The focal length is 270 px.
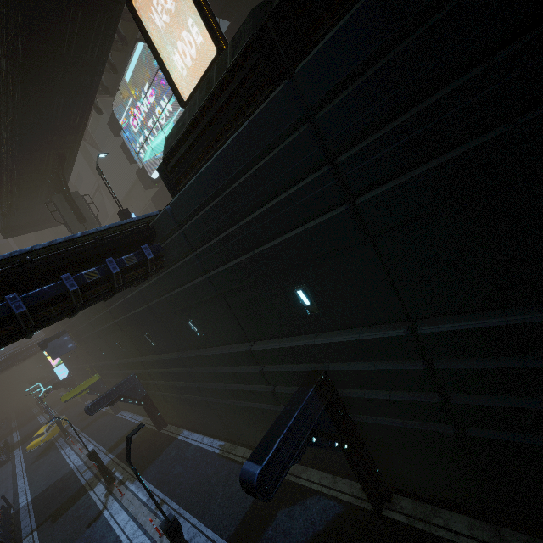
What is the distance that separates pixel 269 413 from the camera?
37.2ft

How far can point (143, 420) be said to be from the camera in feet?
80.1

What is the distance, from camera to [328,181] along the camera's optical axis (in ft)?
19.1

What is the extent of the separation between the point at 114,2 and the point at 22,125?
1027cm

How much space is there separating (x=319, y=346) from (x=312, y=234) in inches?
136

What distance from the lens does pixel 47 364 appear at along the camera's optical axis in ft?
189

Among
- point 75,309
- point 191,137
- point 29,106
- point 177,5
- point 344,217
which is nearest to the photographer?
point 344,217

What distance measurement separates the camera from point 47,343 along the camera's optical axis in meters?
26.5

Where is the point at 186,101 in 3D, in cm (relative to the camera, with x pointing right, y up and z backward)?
(-287, 572, -913)

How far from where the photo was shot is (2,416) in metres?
75.2

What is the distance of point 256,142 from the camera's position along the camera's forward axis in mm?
6453

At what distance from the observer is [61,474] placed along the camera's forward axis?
22.5 metres

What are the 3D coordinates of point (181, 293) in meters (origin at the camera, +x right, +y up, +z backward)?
(-3.79, -0.95, -11.50)

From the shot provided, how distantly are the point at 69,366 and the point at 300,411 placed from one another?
160ft

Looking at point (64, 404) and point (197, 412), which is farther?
point (64, 404)

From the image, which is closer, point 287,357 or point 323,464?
point 287,357

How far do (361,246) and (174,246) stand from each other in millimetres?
7087

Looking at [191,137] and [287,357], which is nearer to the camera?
[191,137]

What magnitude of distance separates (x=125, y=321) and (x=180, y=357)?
531 centimetres

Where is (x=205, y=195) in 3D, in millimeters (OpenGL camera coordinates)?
(-1987, 2294, -8203)

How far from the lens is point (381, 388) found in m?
7.30

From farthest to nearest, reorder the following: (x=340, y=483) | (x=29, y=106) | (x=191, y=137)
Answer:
(x=29, y=106) > (x=340, y=483) > (x=191, y=137)

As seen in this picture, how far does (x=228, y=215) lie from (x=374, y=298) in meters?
4.62
